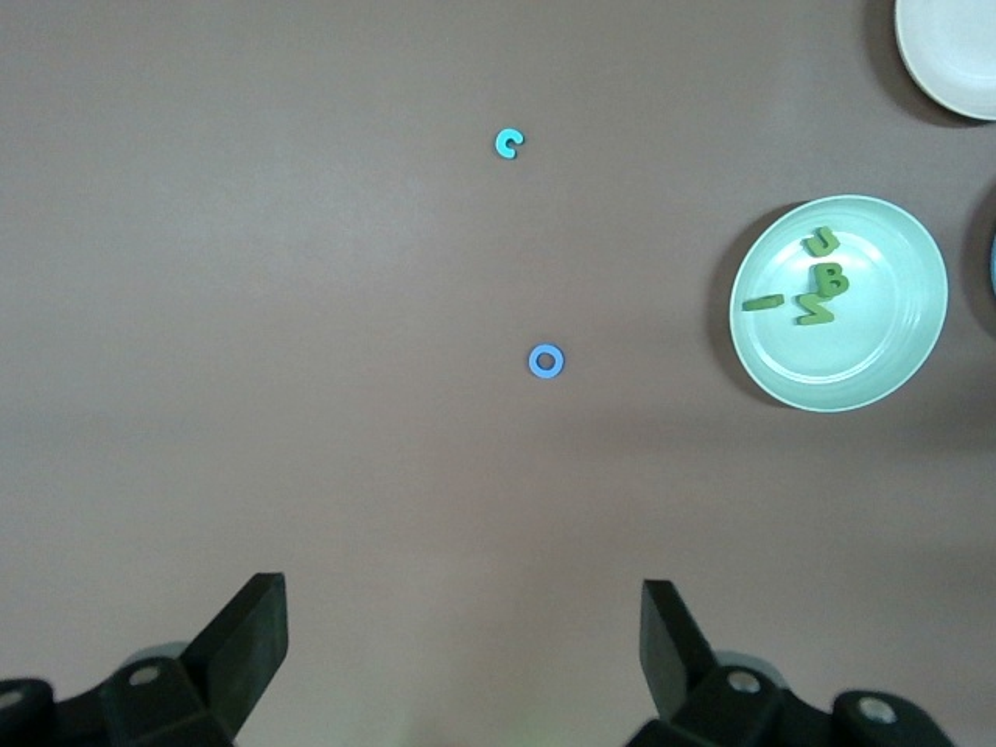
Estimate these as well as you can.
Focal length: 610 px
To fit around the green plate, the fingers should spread 20 cm.
